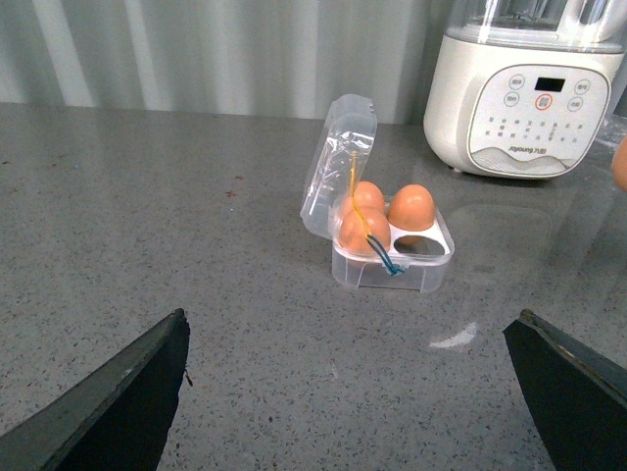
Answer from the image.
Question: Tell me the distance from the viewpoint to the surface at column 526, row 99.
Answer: Approximately 45.1 cm.

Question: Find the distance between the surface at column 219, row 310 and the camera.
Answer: Approximately 29.4 cm.

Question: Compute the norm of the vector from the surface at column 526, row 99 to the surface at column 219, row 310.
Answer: Approximately 41.6 cm.

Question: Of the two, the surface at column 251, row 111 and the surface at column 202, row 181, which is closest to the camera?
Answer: The surface at column 202, row 181.

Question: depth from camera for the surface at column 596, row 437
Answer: Approximately 7.4 cm.

